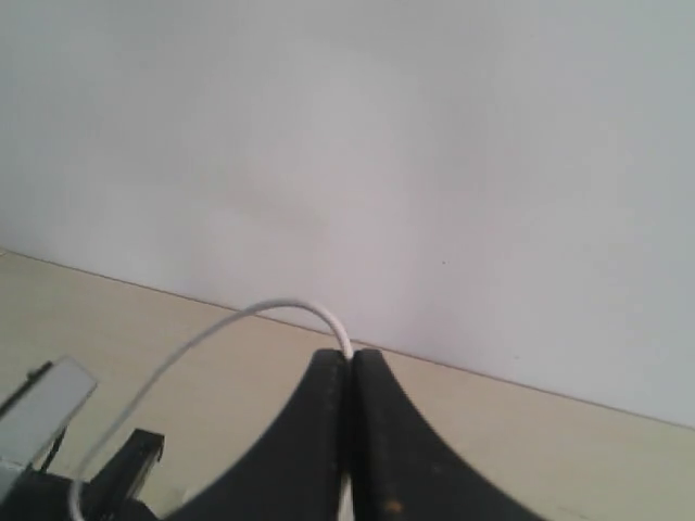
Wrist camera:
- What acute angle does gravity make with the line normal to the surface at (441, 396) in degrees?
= 0
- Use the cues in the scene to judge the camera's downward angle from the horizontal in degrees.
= 39
